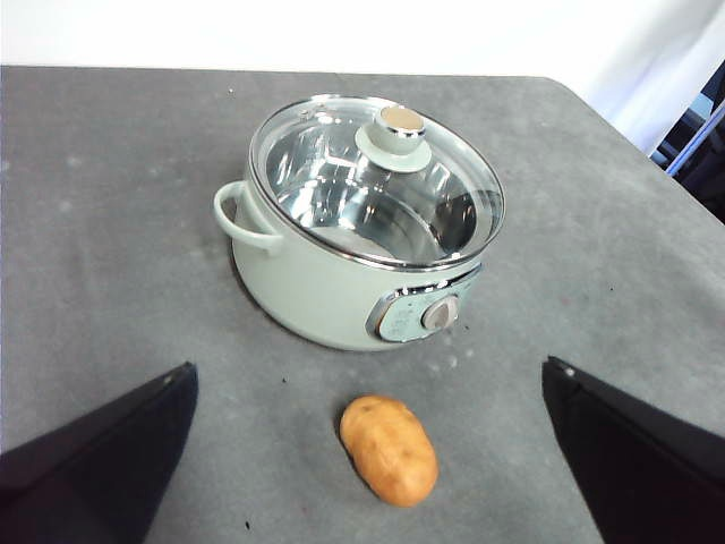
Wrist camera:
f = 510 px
**distance left right from fingers to the potato?**
0.5 inches to the right

**Quick sanity check: is the lid knob near (391,141) closer than 6.3 inches to the end effector tips? Write 1 for yes and 0 for no.**
0

**Please estimate how far the potato lies ahead of the gripper tips along its pointing axis.**
8.1 inches

